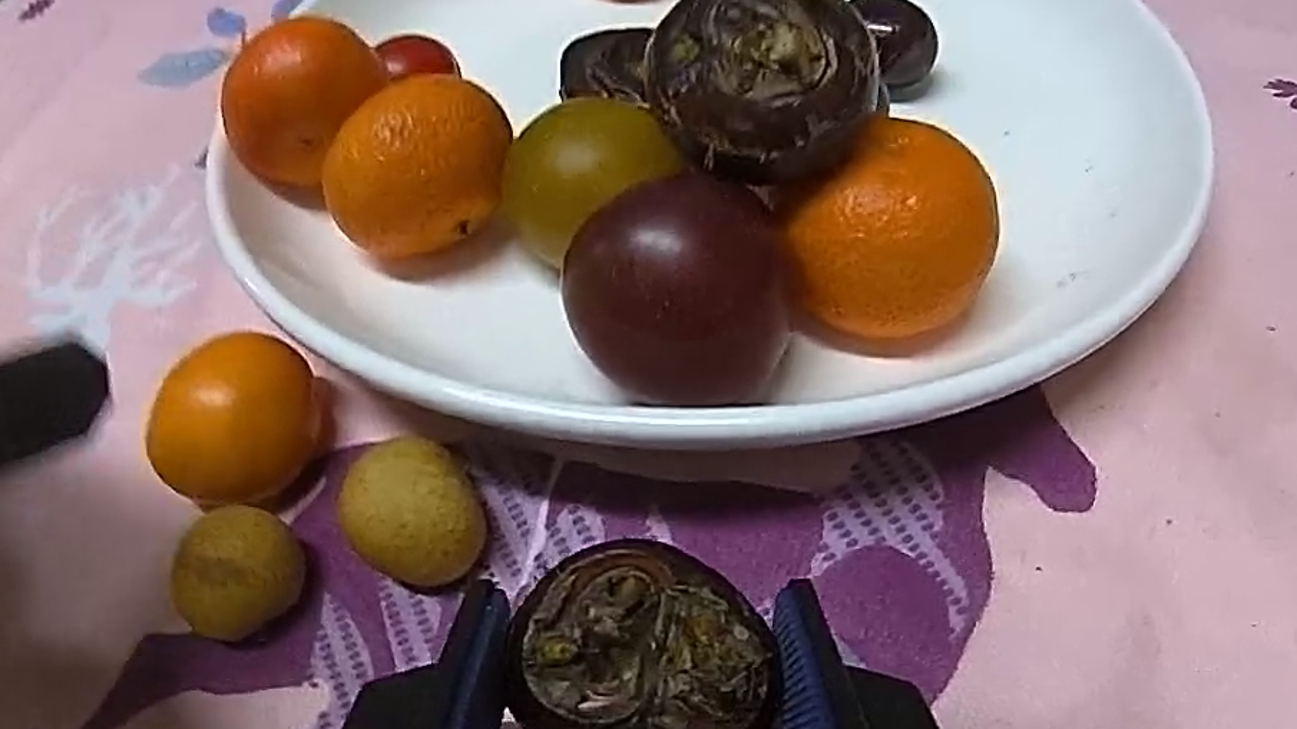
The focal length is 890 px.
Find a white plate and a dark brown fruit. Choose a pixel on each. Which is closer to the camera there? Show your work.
White plate: pixel (1087, 121), depth ~ 20.9 cm
Dark brown fruit: pixel (674, 290), depth ~ 14.1 cm
Compare the depths: 14.1 < 20.9
Closer to the camera: dark brown fruit
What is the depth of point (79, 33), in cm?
35.5
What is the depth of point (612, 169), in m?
0.168
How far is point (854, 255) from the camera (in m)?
0.152
